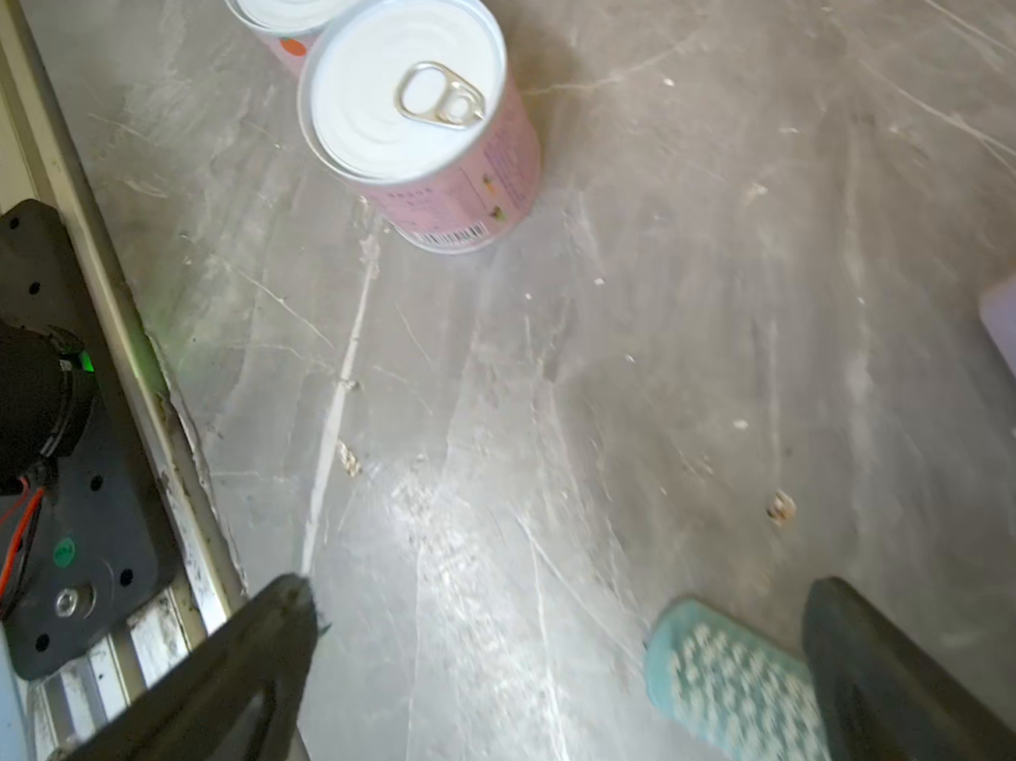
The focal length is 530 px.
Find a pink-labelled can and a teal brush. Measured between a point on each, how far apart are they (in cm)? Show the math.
Pink-labelled can: pixel (416, 124), depth ≈ 18.0 cm
Teal brush: pixel (728, 683), depth ≈ 16.8 cm
Offset in the image plane ≈ 19.9 cm
Depth offset = 18.0 − 16.8 = 1.2 cm
Total distance = √(offset in the image plane² + depth offset²) = √(19.9² + 1.2²) = 19.9 cm
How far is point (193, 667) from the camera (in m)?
0.073
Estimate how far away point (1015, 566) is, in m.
0.170
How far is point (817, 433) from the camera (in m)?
0.190
